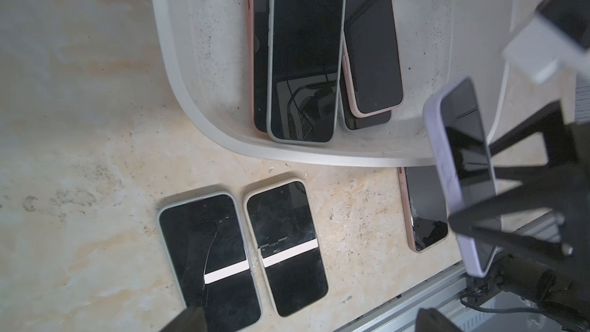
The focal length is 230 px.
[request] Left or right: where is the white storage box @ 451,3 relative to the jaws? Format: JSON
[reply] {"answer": "right"}
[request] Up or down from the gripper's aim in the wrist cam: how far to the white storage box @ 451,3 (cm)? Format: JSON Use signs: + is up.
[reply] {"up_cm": 14.9}
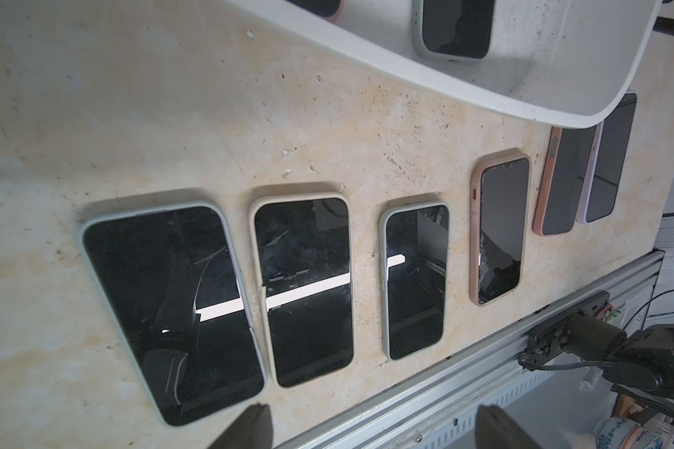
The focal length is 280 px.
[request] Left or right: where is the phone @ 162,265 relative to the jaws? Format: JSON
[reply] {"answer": "left"}
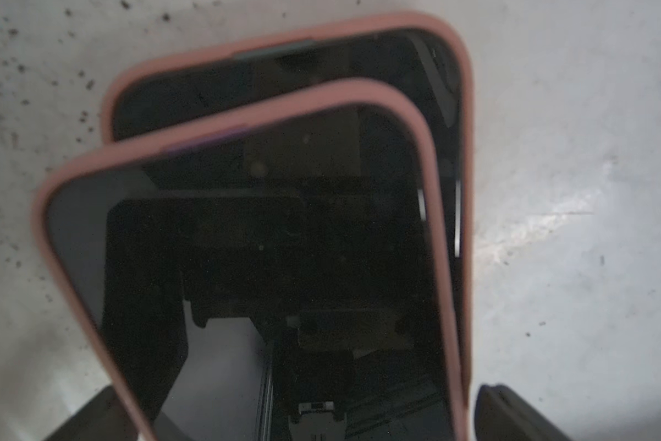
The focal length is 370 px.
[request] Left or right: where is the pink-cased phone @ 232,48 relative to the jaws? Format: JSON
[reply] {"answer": "left"}
